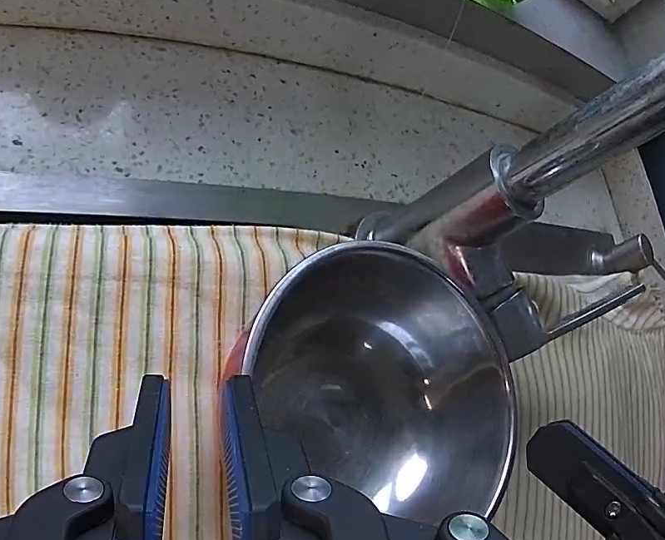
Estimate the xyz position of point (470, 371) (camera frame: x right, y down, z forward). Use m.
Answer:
(0.054, 0.038, 0.189)

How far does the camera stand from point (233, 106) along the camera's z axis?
0.270m

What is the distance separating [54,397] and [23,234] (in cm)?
6.3

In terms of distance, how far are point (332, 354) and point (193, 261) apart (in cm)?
6.5

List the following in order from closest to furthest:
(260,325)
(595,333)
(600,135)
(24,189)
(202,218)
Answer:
(260,325) → (600,135) → (24,189) → (202,218) → (595,333)

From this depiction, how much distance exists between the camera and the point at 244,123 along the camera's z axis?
270 millimetres

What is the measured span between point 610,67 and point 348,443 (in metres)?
0.427

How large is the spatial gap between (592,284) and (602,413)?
90 mm

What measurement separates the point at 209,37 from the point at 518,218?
0.633 ft

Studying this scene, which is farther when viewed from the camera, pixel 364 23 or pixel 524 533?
pixel 364 23

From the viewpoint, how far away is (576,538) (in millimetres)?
272

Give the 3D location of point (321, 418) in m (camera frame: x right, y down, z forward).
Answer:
(-0.002, 0.054, 0.182)

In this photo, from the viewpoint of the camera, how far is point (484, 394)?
0.612ft

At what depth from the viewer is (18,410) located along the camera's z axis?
14.4 centimetres

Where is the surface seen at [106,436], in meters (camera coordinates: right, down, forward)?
(-0.042, 0.033, 0.088)

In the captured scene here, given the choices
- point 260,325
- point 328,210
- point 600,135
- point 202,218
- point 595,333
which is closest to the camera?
point 260,325

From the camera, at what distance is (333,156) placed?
295 millimetres

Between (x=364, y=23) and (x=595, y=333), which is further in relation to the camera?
(x=595, y=333)

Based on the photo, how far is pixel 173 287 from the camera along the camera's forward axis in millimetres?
187

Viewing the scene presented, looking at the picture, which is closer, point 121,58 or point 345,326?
point 345,326

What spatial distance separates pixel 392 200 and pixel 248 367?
19.6 cm

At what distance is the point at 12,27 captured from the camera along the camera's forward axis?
8.44 inches

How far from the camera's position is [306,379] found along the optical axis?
0.182m
